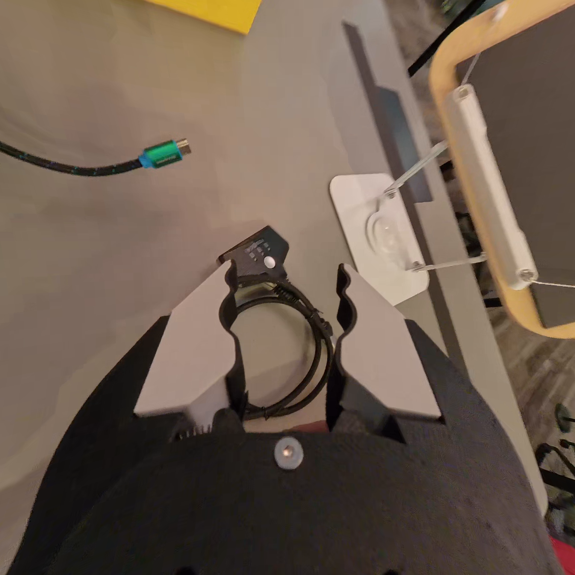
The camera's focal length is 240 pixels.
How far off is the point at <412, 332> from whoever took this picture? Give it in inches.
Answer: ~3.4 inches
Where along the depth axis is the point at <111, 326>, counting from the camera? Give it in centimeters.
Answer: ~21.7 centimeters
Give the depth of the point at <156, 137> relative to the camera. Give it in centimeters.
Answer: ~26.6 centimeters
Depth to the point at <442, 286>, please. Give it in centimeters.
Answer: ~47.5 centimeters
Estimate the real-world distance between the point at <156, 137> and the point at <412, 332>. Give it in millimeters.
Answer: ~317 millimeters
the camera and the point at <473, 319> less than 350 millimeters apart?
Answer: no
